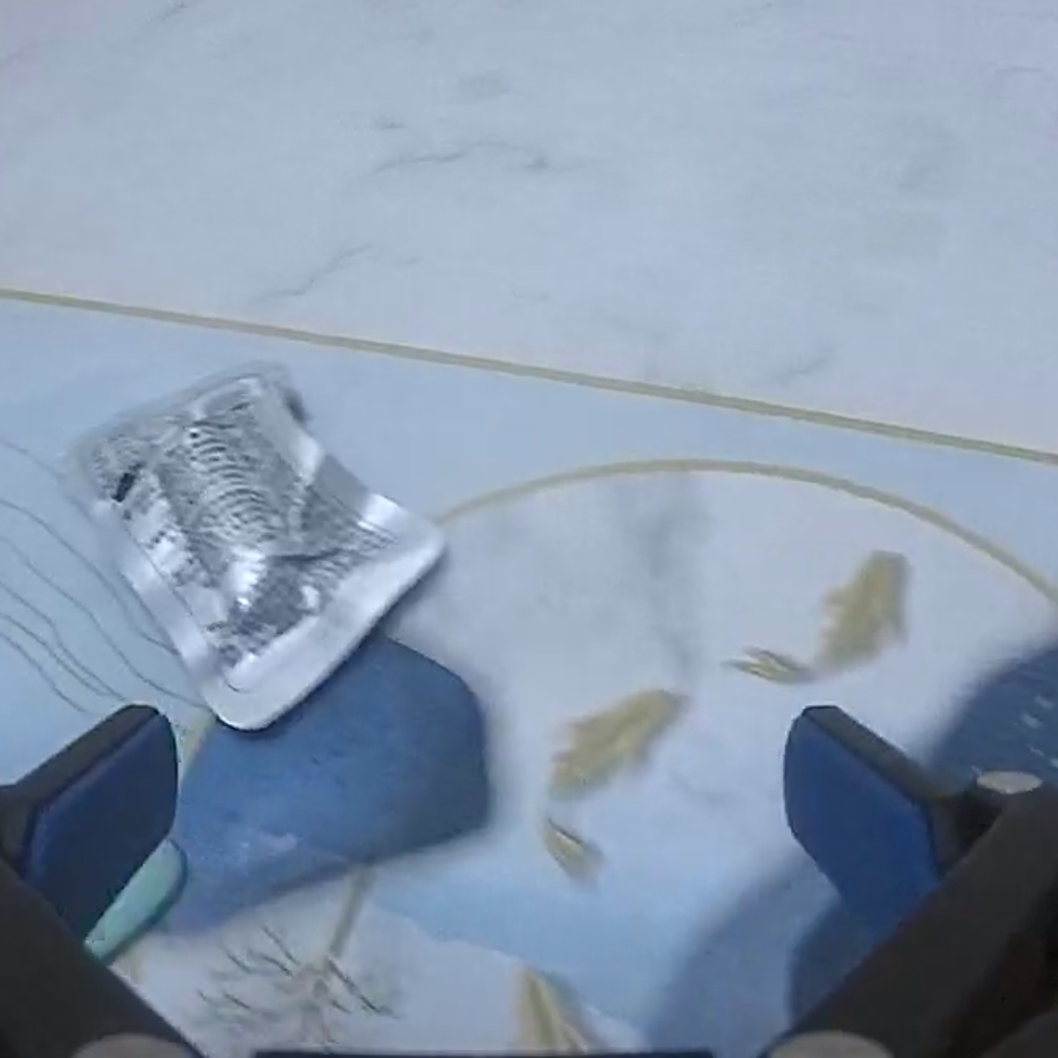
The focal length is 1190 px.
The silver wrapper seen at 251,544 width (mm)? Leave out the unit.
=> 60
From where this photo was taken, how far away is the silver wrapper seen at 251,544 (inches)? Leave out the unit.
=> 11.2
